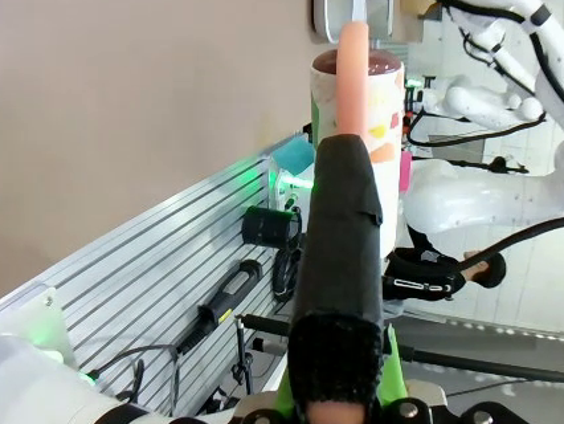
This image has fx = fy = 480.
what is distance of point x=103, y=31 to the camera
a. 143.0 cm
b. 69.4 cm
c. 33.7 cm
c.
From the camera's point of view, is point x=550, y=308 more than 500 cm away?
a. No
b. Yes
a.
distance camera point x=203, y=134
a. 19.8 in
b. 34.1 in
a.
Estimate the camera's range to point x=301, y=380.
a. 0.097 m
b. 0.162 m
a.
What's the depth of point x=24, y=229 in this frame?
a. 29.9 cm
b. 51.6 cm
a.
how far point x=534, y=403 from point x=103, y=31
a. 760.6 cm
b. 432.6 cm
b.
